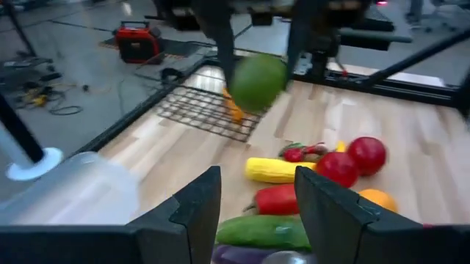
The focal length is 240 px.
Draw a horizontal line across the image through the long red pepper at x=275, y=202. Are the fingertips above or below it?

above

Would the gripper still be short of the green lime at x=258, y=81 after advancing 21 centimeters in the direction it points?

no

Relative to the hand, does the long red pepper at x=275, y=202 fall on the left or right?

right

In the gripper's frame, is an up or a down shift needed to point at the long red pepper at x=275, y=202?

down

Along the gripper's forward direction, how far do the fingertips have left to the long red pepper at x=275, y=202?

0.205 meters

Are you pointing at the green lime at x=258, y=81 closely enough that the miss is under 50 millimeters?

yes

